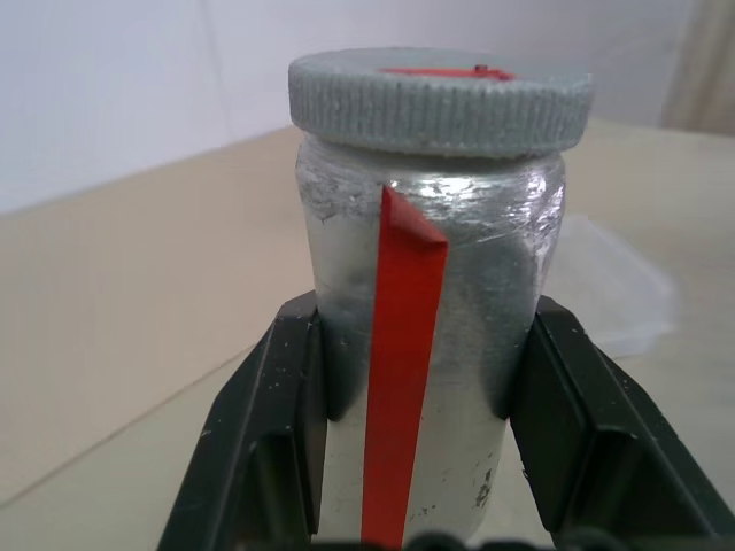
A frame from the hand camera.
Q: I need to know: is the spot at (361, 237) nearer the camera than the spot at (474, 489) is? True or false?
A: True.
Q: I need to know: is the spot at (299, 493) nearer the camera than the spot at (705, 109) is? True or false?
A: True.
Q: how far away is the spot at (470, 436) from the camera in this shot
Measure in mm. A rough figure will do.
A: 82 mm.
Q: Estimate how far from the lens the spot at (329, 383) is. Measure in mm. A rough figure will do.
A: 84 mm.
